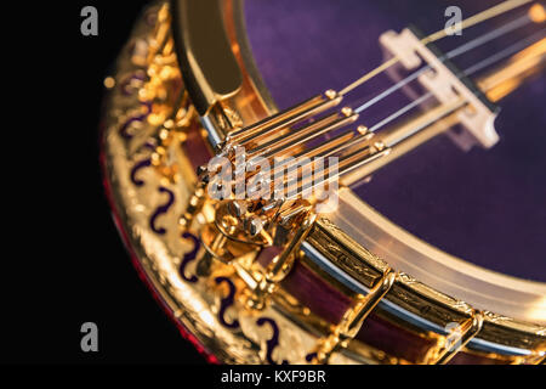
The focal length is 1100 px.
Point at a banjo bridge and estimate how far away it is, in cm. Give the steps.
Position in the image: (444, 82)
Edge pixels: (390, 30), (498, 135)
Apparent size = √((498 − 390)² + (135 − 30)²) = 151 px
Real size ≈ 6.3 cm
Distance = focal length × real size ÷ apparent size = 1100 × 6.3 ÷ 151 = 45.9 cm
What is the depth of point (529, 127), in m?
0.47
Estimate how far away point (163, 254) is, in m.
0.48
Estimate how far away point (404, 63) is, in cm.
47.2
